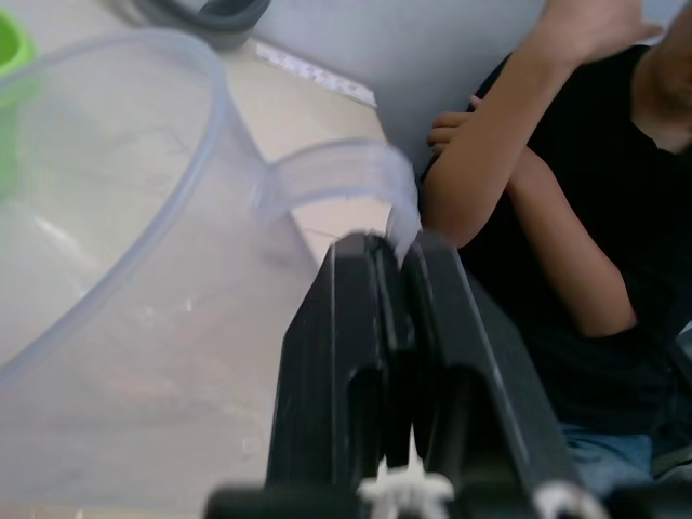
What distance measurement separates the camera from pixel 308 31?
0.642 meters

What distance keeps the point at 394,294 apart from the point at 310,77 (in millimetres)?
638

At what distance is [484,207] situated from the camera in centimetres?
53.9

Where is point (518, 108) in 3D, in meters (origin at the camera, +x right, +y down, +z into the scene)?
(0.190, -0.162, 0.463)

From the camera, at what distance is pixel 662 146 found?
0.547m

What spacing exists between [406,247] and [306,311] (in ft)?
0.075

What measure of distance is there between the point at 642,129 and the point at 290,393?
665 mm

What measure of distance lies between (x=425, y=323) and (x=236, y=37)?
56.9 cm

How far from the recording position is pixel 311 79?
63.8 cm

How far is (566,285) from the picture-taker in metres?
0.590

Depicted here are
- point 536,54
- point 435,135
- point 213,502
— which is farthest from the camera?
point 435,135

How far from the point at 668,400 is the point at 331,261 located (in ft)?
3.028

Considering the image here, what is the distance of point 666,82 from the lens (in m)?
0.501

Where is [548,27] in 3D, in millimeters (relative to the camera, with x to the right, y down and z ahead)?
(209, -235, 430)

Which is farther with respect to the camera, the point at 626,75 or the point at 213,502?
the point at 626,75

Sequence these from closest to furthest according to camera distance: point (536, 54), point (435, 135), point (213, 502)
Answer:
point (213, 502) < point (536, 54) < point (435, 135)

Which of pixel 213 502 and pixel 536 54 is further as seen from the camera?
pixel 536 54

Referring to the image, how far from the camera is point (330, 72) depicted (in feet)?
2.240

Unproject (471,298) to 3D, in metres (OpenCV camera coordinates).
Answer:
(0.020, 0.007, 0.066)

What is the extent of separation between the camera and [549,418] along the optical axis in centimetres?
6.4

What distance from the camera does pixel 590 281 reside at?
1.874 ft
